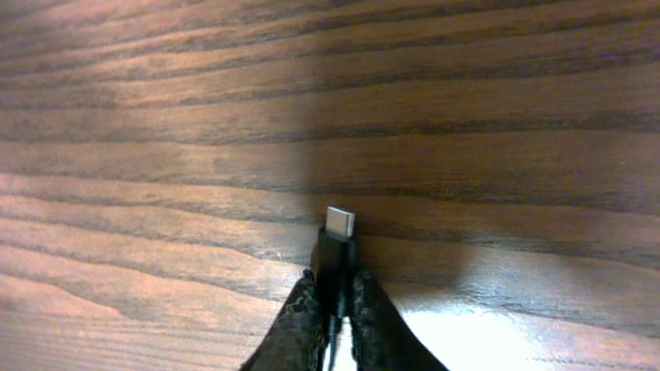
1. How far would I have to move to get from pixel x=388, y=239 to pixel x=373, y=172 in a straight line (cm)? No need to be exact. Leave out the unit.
2
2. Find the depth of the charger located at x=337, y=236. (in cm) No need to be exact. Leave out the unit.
9
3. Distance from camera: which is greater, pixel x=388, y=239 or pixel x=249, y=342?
pixel x=249, y=342
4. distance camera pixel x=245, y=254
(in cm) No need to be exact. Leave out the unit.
10
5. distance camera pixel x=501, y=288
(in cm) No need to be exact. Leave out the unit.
8
